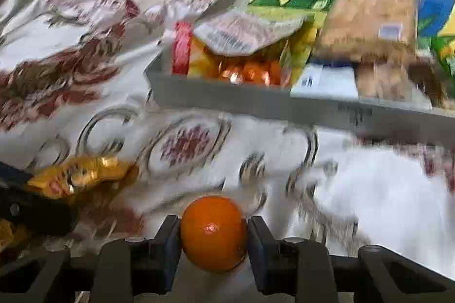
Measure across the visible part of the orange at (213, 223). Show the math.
Real size ~ 3.1 cm
Edges: (213, 195), (213, 273)
Size in pixels = 273 - 195 = 78 px
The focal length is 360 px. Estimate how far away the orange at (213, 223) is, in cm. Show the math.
Depth = focal length * real size / size in pixels = 360 * 3.1 / 78 = 14.3 cm
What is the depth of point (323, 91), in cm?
23.2
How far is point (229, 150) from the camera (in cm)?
25.8
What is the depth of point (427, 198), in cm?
17.3
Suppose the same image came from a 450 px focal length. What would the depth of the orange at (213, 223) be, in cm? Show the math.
Depth = focal length * real size / size in pixels = 450 * 3.1 / 78 = 17.9 cm
